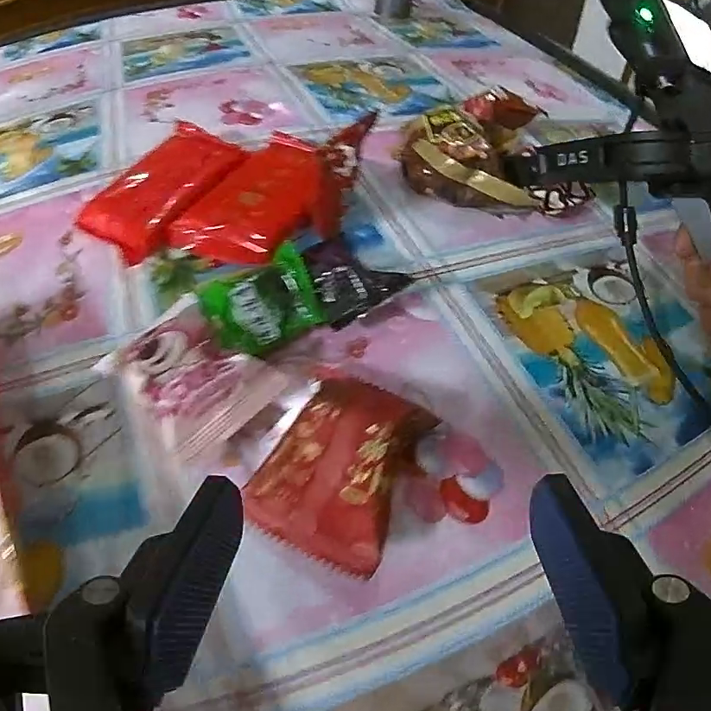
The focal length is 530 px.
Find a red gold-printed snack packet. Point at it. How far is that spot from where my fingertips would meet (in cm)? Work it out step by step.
Where the fingertips would meet: pixel (383, 482), depth ≈ 13.1 cm
Red gold-printed snack packet: pixel (338, 468), depth ≈ 17.2 cm
Ahead = object depth - fingertip depth = 17.2 - 13.1 = 4.1 cm
Right of the fingertips ≈ -1.5 cm
Down from the fingertips ≈ 0.6 cm
Straight-line distance = √(ahead² + right² + down²) = √(4.1² + (-1.5)² + 0.6²) = 4.4 cm
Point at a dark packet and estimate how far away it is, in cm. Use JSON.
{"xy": [345, 287], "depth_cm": 23.0}
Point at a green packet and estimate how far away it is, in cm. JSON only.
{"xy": [259, 306], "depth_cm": 21.8}
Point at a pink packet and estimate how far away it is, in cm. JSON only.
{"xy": [199, 383], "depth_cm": 18.3}
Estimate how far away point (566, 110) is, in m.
0.436
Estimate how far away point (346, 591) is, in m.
0.162
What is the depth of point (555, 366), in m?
0.236
